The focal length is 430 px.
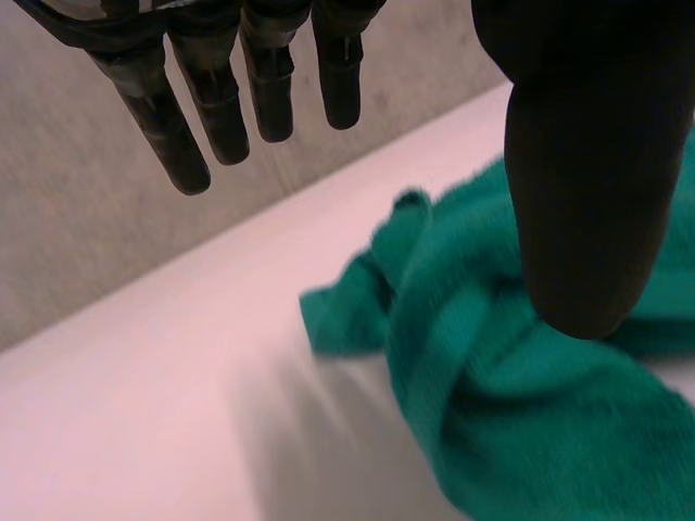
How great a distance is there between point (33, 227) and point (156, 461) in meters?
0.467

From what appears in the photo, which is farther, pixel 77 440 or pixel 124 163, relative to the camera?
pixel 124 163

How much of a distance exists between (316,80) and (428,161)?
0.246m

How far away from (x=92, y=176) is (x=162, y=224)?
0.361ft

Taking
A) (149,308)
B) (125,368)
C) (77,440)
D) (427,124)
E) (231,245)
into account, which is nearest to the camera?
(77,440)

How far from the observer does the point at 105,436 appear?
30.6 cm

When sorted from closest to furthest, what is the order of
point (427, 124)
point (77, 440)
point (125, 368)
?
point (77, 440) → point (125, 368) → point (427, 124)

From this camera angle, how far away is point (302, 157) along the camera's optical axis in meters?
0.703

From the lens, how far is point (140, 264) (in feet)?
2.103

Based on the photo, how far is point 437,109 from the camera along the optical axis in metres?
0.783

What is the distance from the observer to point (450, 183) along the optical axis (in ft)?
1.526

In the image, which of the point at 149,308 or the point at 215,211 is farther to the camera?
the point at 215,211

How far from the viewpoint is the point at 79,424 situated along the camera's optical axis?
0.332 meters

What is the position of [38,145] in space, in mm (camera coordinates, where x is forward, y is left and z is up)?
(551, 404, 154)

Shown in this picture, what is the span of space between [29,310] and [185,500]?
0.513 metres

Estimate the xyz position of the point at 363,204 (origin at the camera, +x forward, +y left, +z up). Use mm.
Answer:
(521, -18, 73)

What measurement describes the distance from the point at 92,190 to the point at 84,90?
0.131 metres

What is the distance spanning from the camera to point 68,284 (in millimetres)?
608

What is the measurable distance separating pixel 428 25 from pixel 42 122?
611 mm

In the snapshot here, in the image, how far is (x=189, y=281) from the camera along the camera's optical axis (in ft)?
1.756

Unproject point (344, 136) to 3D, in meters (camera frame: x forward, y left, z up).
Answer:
(0.722, 0.006, 0.217)

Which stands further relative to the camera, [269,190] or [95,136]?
[269,190]

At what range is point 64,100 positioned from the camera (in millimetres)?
550
